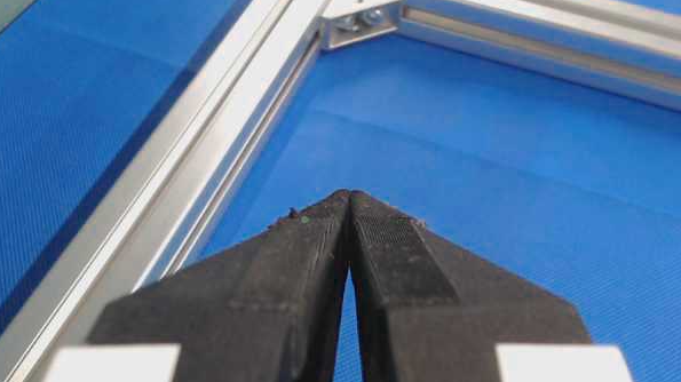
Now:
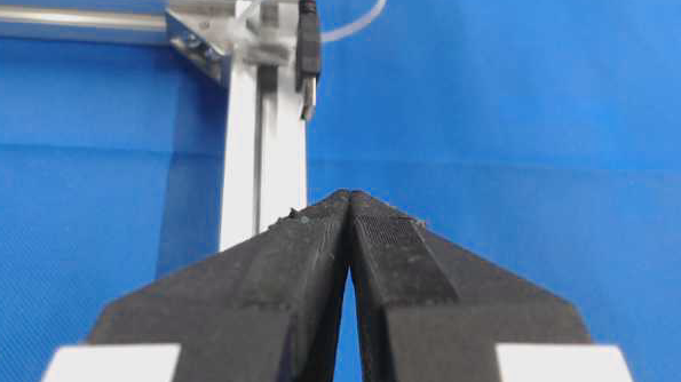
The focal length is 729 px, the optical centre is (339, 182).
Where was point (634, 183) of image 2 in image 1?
out of view
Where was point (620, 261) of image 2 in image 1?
out of view
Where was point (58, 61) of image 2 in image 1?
[662, 126]
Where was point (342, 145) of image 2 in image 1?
out of view
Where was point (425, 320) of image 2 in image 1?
on the gripper
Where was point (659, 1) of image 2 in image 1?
out of view
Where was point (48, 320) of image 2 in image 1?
out of view
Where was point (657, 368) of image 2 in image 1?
out of view
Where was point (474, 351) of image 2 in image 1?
on the gripper
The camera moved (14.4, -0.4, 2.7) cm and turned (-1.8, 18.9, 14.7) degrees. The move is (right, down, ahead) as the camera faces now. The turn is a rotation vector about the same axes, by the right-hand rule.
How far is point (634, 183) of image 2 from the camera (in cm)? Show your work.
In image 1: out of view, so can't triangulate
Depth ≈ 32.0 cm
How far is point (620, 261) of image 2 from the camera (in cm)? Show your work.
In image 1: out of view, so can't triangulate
Depth ≈ 29.0 cm
